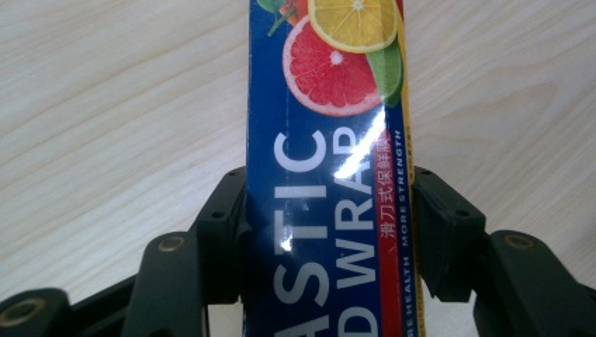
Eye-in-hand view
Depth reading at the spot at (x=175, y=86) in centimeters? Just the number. 15.3
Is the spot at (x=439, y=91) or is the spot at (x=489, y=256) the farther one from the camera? spot at (x=439, y=91)
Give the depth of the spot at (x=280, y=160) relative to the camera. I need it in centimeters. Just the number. 8.4
